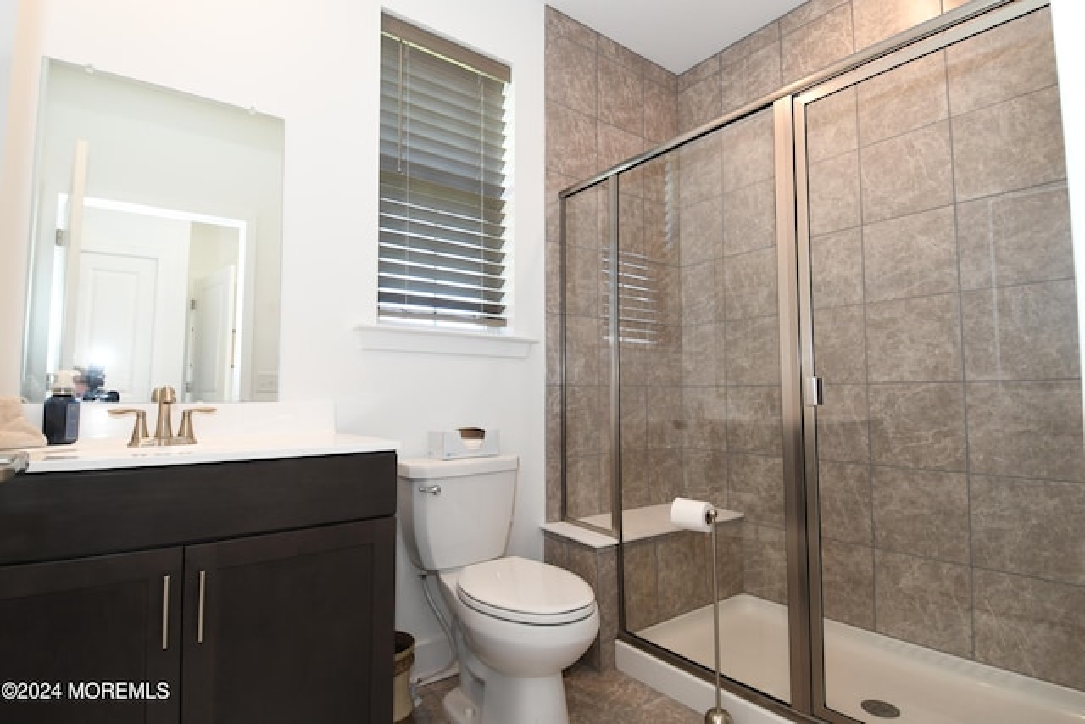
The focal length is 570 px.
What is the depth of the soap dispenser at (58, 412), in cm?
139.5
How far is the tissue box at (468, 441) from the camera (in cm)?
197.4
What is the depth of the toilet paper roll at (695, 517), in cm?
168.1
